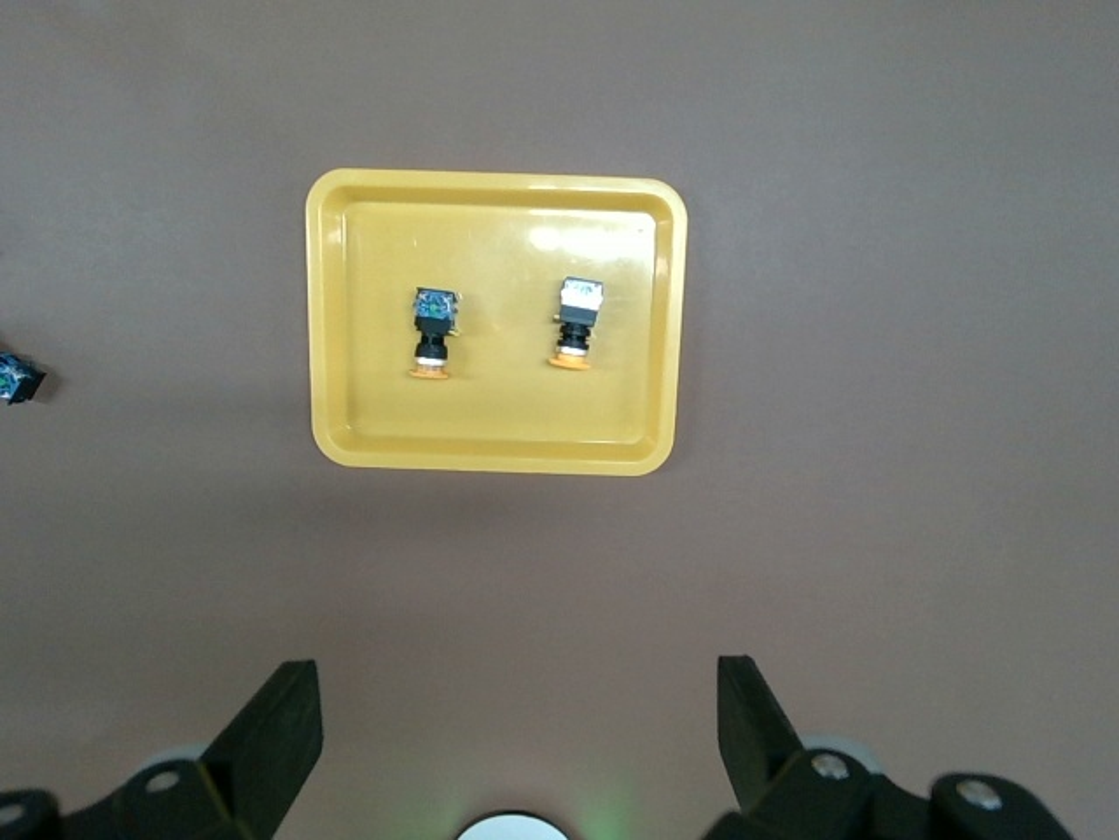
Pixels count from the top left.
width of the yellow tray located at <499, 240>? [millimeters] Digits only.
331

